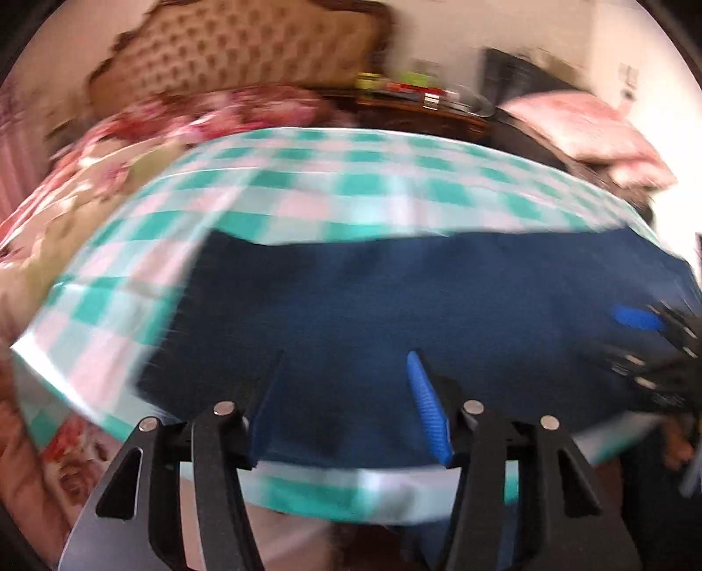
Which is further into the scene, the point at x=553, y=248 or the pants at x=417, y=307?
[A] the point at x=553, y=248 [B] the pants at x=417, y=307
[A]
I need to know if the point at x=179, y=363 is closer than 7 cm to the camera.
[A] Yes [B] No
[B]
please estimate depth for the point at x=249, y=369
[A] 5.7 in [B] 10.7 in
[A]
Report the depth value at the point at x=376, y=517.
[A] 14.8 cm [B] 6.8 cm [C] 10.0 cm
[C]
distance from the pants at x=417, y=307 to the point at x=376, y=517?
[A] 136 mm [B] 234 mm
[A]
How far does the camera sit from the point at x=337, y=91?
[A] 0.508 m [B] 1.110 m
[B]
